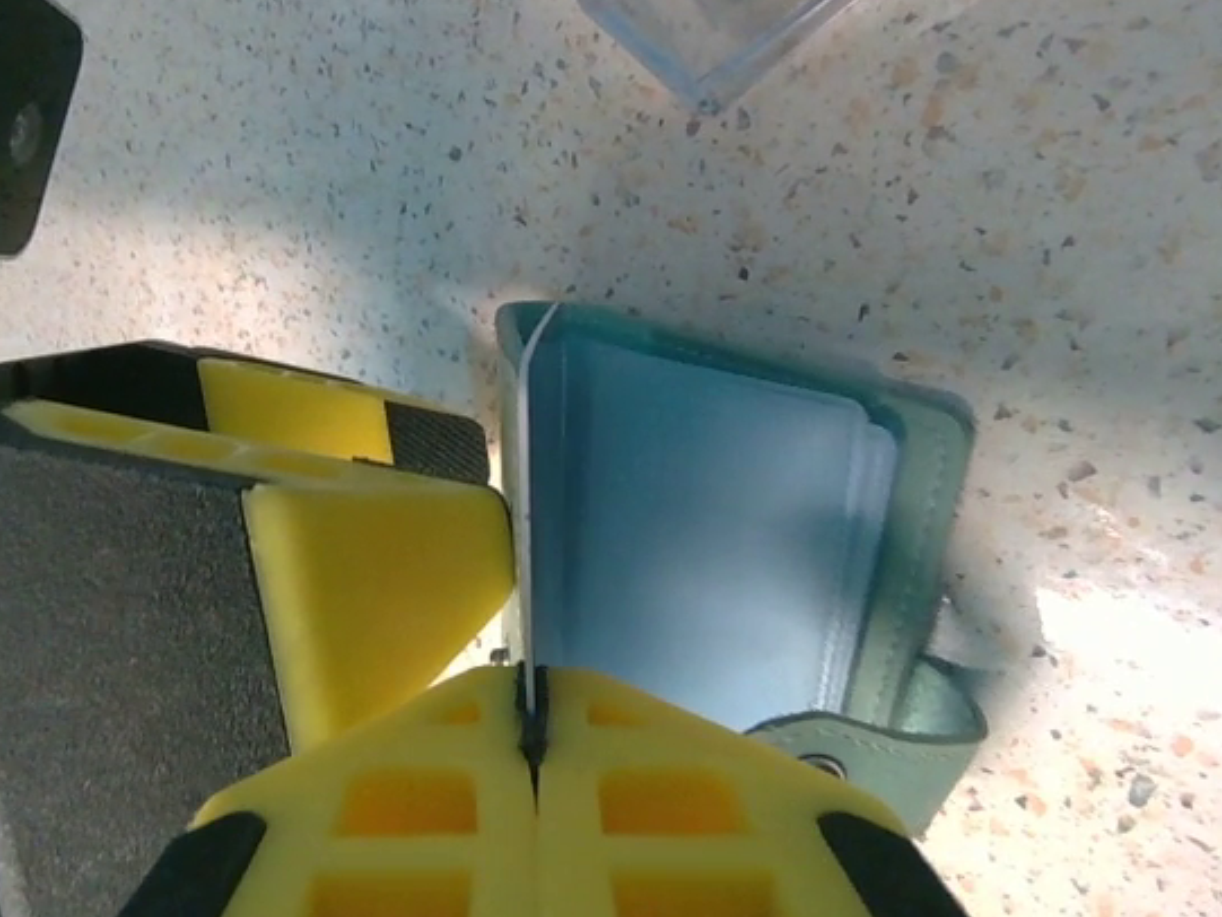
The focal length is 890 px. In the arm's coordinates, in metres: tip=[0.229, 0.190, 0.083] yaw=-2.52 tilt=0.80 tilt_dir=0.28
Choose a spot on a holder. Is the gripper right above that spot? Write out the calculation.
Holder: pixel (703, 513)
Spot straight below the gripper: (844, 528)
Error right in the image ≈ -0.025 m
Error up in the image ≈ -0.003 m
Image right, in the arm's axes = (cos(yaw), sin(yaw)) = (cos(-2.52), sin(-2.52)) = (-0.813, -0.582)
Image up, in the arm's axes = (-sin(yaw), cos(yaw)) = (0.582, -0.813)
Move = error right × image right + error up × image up = -0.025 × (-0.813, -0.582) + (-0.003) × (0.582, -0.813) = (0.019, 0.017) m
Target = tip + move = (0.229, 0.190) + (0.019, 0.017) = (0.248, 0.207) m
Distance to move = √(0.019² + 0.017²) = 0.025 m
Lined up (within 0.02 m)? 0.025 ≥ 0.02, so no
